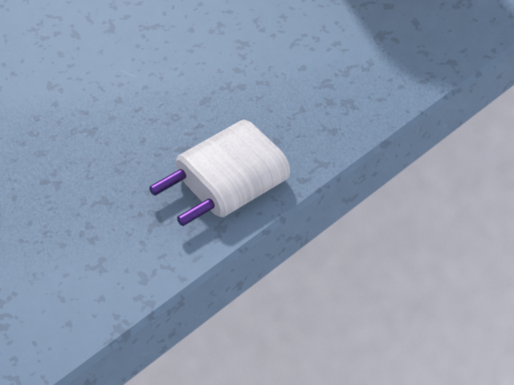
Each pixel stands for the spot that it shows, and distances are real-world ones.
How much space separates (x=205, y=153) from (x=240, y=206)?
0.025 meters

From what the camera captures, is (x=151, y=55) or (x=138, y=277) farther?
(x=151, y=55)

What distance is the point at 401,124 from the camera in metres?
0.421

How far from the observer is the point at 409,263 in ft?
3.960

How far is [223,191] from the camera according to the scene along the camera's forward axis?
0.380 meters

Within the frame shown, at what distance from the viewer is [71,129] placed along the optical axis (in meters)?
0.422

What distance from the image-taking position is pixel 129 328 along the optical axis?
35.9cm

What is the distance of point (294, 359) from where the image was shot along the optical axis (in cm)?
112.5

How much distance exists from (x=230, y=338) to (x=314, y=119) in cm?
74.9

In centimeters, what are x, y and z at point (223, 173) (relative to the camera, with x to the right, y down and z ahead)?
(-1.3, -0.7, 38.4)

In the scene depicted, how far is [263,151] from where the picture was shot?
39.1cm

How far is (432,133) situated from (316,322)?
2.415 ft

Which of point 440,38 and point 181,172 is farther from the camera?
point 440,38

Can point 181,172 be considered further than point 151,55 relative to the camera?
No

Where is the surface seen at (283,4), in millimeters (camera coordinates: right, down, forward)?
(13, -88, 472)

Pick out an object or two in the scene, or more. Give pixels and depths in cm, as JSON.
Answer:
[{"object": "charger", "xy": [227, 171], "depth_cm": 38.5}]

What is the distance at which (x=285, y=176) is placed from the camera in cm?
39.3

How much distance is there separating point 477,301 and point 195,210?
0.848m
